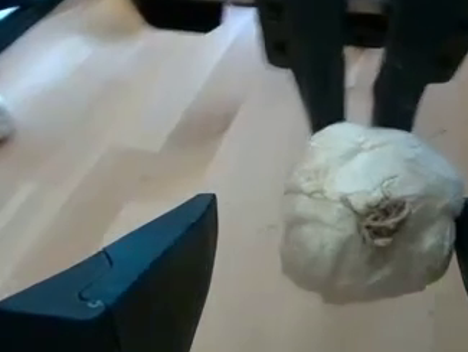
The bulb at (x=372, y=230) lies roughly 2cm from the fingertips.
